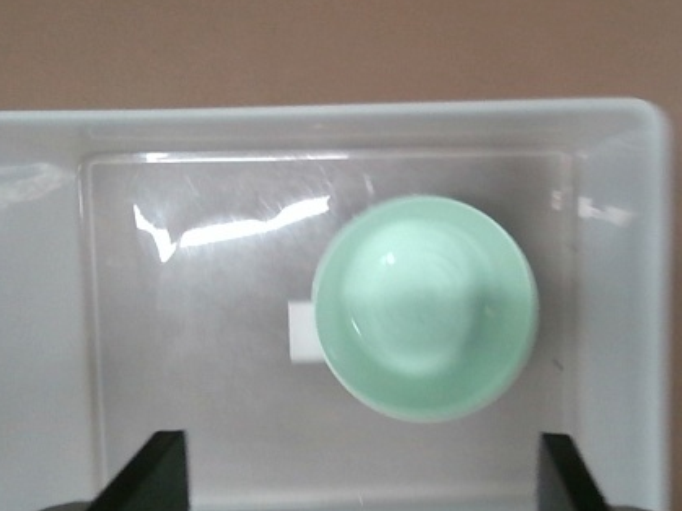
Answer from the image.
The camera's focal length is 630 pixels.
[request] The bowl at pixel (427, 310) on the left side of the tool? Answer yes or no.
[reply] No
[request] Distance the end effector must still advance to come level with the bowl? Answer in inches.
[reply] 8.5 inches
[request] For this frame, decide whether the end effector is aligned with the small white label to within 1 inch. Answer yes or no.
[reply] No
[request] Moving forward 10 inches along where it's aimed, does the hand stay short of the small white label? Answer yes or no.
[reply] No
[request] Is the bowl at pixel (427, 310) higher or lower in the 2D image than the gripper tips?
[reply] Higher
